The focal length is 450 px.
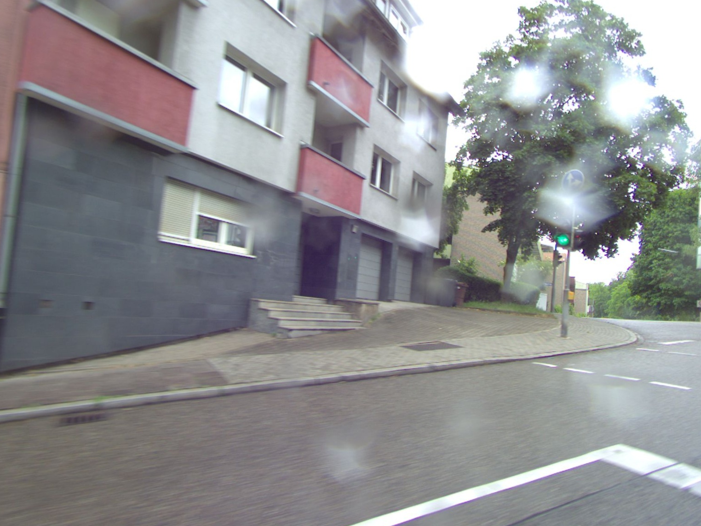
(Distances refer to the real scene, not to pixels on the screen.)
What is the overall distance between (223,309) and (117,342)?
2.34 meters

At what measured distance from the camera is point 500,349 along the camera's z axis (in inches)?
369

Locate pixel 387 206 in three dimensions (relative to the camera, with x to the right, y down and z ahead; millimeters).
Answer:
(1260, -1832, 15424)

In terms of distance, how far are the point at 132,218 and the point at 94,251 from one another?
2.80 ft

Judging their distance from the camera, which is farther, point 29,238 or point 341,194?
point 341,194

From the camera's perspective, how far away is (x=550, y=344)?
1019 cm

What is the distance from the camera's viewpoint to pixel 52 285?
6.78m

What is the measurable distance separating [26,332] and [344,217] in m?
8.59

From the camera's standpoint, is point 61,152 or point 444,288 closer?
point 61,152

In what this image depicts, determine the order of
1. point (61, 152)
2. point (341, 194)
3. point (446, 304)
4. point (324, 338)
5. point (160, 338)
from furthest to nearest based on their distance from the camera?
point (446, 304)
point (341, 194)
point (324, 338)
point (160, 338)
point (61, 152)

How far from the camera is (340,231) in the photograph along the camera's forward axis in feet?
43.7

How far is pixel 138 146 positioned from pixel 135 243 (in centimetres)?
163

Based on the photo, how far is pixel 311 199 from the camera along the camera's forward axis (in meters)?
11.7

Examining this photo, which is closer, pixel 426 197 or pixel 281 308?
pixel 281 308

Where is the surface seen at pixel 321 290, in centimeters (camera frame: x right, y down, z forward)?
(-86, 76, 1328)

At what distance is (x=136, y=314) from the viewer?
799 centimetres

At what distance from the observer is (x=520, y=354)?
9.04 meters

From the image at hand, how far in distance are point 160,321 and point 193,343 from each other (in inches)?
29.8

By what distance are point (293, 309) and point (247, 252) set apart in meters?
1.68

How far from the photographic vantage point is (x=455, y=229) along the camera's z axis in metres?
38.1

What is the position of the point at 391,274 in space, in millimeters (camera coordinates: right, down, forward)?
(1450, 411, 16025)

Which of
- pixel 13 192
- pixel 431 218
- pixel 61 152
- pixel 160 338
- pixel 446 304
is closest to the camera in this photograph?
pixel 13 192

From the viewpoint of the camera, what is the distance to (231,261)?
9.81 m
